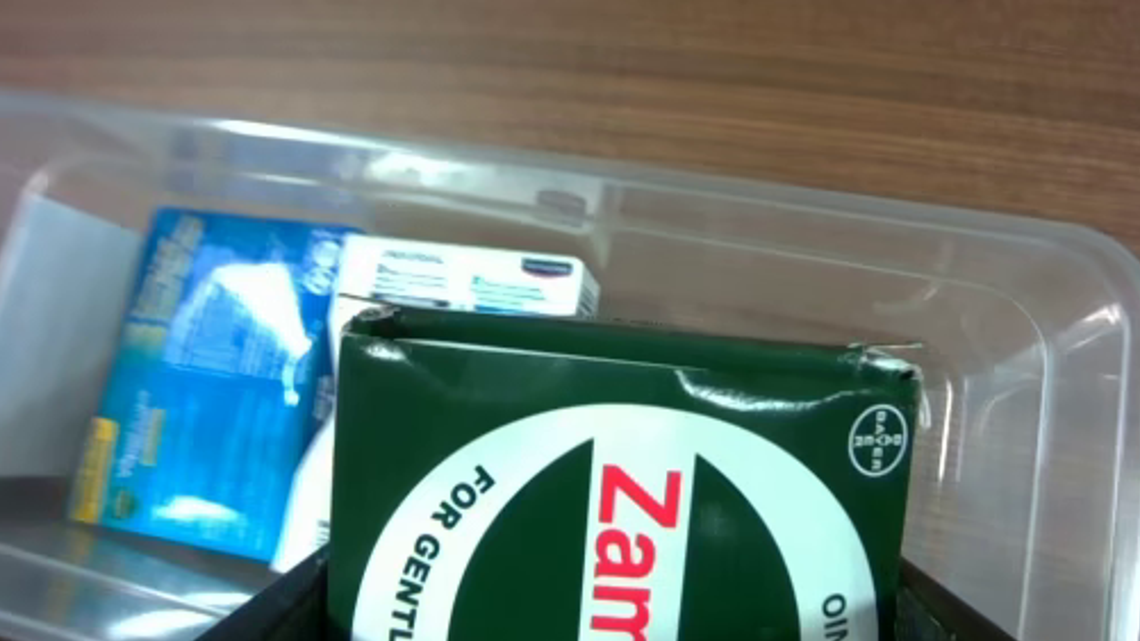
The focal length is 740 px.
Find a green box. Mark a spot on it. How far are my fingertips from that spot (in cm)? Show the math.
Where the fingertips would meet: pixel (621, 577), depth ~ 9.5 cm
Green box: pixel (622, 487), depth ~ 7.3 cm
Ahead = object depth - fingertip depth = 7.3 - 9.5 = -2.2 cm
Right of the fingertips ~ 0.0 cm
Down from the fingertips ~ -1.7 cm
Straight-line distance = sqrt(ahead**2 + right**2 + down**2) = sqrt((-2.2)**2 + 0.0**2 + (-1.7)**2) = 2.8 cm
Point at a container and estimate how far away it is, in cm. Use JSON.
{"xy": [42, 287], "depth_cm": 23.0}
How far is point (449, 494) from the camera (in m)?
0.074
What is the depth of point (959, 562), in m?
0.232
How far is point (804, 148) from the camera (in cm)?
26.7
